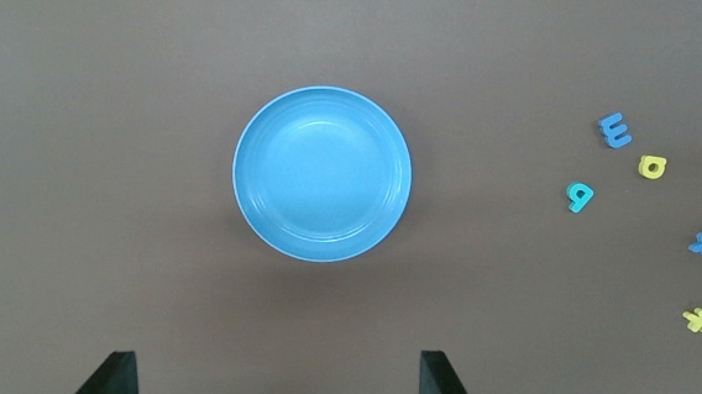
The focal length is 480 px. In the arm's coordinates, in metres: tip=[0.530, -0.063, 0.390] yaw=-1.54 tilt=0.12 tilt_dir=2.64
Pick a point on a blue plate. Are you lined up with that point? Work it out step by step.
Blue plate: pixel (321, 168)
Going straight down, the gripper lands at: (321, 170)
Error right in the picture ≈ 0.000 m
Error up in the picture ≈ 0.002 m
Picture right, in the arm's axes = (cos(yaw), sin(yaw)) = (cos(-1.54), sin(-1.54)) = (0.031, -1.000)
Picture up, in the arm's axes = (-sin(yaw), cos(yaw)) = (1.000, 0.031)
Move = error right × picture right + error up × picture up = 0.000 × (0.031, -1.000) + 0.002 × (1.000, 0.031) = (0.002, 0.000) m
Target = tip + move = (0.530, -0.063) + (0.002, 0.000) = (0.532, -0.063) m
Distance to move = √(0.002² + 0.000²) = 0.002 m
Lined up (within 0.02 m)? 0.002 < 0.02, so yes
